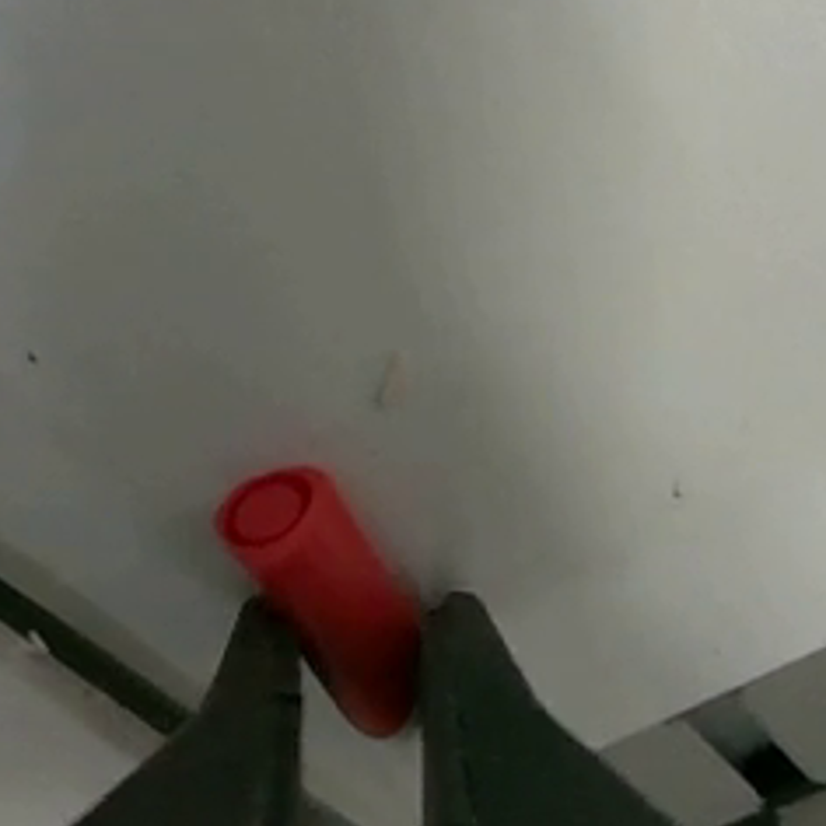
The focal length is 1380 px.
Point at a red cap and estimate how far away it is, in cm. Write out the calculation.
Position in the image: (288, 530)
Edge pixels: (294, 625), (383, 563)
Span in pixels = √((383 − 294)² + (625 − 563)²) = 108 px
Actual span ≈ 1.0 cm
Distance from the camera = focal length × actual span ÷ span in pixels = 1380 × 1.0 ÷ 108 = 12.8 cm
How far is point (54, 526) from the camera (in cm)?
12.8
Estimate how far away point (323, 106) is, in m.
0.10
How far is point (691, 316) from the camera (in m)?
0.12
